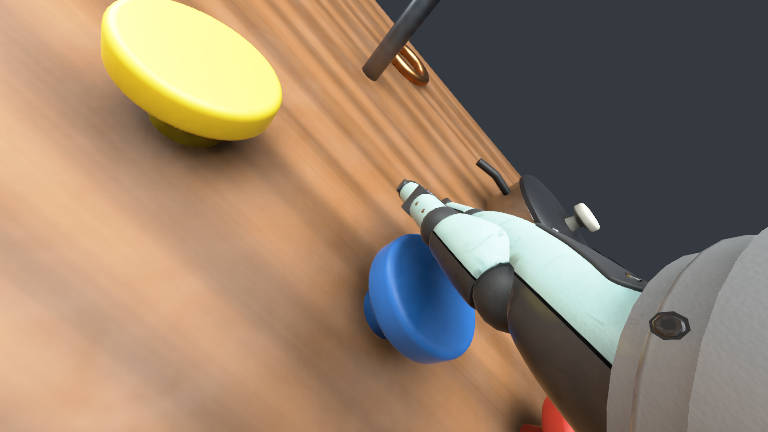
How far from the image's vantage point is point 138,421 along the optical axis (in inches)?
3.29

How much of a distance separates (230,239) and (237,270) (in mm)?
15

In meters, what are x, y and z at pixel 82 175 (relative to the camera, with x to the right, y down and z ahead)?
(-0.114, -0.015, 0.104)

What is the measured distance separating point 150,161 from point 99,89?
4.0 centimetres

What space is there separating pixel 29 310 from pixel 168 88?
80mm

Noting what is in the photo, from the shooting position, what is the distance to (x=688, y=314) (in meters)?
0.035

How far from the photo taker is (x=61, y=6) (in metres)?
0.131

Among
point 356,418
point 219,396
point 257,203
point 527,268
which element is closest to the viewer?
point 527,268

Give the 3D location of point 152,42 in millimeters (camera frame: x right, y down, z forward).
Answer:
(-87, -65, 103)

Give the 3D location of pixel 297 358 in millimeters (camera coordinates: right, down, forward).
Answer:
(-38, 63, 122)

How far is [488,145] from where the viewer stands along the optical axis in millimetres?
549

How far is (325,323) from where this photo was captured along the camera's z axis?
5.45 inches

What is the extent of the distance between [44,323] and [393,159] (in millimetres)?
233

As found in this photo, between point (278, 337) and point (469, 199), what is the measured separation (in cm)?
28.0

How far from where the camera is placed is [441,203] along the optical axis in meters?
0.119

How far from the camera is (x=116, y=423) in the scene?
3.18 inches

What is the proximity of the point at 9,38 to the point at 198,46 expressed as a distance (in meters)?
0.072

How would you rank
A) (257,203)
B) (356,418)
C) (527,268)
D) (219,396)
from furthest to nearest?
1. (257,203)
2. (356,418)
3. (219,396)
4. (527,268)

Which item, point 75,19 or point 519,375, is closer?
point 75,19

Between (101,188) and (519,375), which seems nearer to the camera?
(101,188)

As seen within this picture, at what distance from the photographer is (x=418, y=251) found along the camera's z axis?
14.8 cm

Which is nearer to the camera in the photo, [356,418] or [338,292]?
[356,418]

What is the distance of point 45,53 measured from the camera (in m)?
0.117
